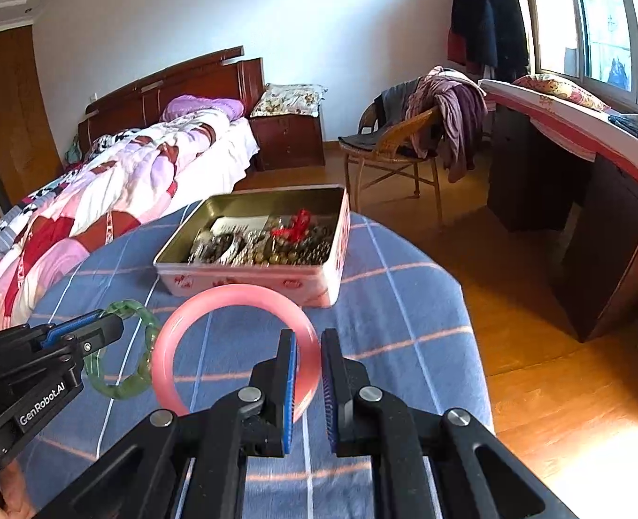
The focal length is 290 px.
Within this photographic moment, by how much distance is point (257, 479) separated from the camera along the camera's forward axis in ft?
0.475

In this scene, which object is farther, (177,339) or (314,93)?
(314,93)

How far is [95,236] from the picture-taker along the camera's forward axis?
1.944 feet

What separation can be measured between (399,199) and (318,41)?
1477mm

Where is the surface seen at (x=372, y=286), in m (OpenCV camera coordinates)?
(0.051, 0.026, 0.274)

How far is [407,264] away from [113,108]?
296.5 cm

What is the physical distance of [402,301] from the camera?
0.830 ft

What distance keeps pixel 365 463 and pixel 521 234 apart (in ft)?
5.215

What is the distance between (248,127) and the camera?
1.924m

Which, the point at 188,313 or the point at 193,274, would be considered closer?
the point at 188,313

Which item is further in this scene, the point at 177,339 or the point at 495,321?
the point at 495,321

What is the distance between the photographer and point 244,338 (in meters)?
0.248

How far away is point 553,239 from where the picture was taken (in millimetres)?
1231

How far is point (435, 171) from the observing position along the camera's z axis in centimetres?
119.1

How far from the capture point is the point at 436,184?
1.223 metres

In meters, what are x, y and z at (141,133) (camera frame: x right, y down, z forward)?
(-1.164, -0.840, 1.509)

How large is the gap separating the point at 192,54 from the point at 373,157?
2.003m

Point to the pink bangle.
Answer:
(190, 320)
